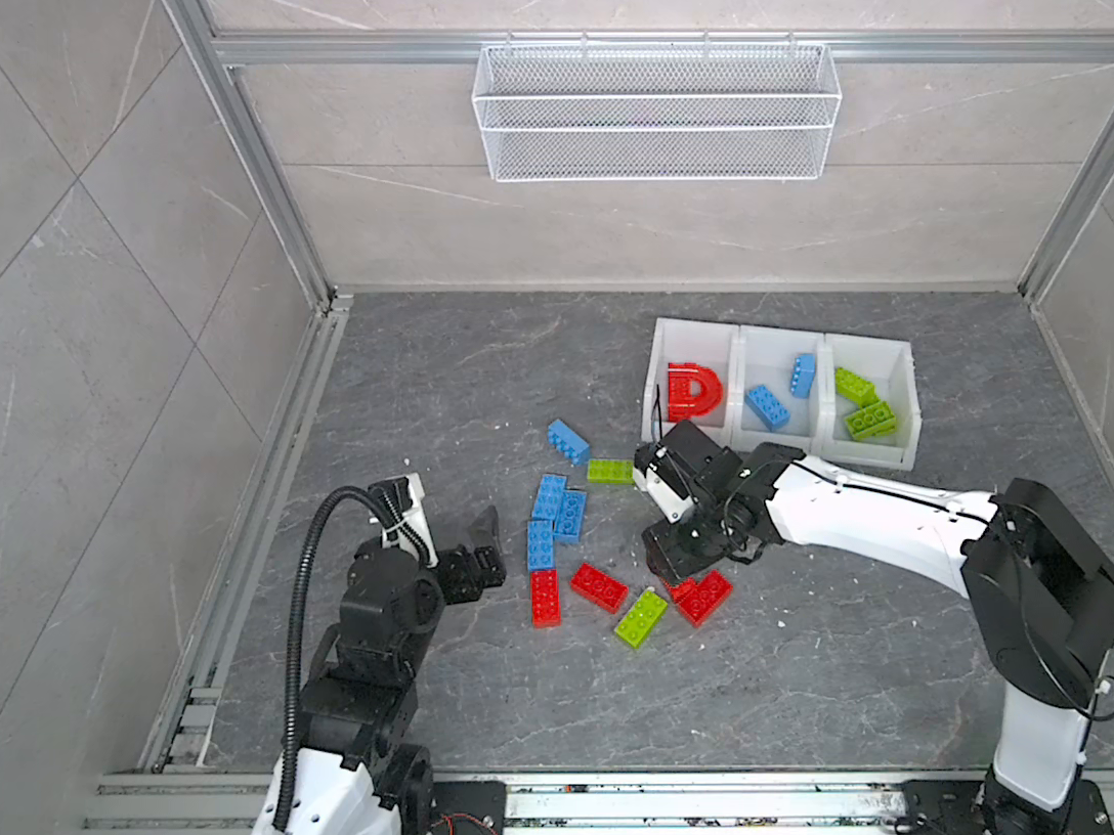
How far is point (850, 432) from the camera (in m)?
1.04
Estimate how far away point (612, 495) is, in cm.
99.3
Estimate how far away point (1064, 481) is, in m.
1.01
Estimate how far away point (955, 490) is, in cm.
99.9
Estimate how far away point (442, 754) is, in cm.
79.5
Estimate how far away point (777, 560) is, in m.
0.94
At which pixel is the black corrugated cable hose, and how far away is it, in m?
(357, 492), 0.623 m
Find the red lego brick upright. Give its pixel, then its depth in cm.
(546, 588), 89.4 cm
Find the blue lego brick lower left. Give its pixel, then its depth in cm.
(542, 530), 93.9 cm
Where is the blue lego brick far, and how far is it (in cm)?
(572, 445), 101.1 cm
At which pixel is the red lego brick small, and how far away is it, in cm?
(603, 589), 89.1 cm
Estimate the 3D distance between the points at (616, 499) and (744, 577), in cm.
19.3
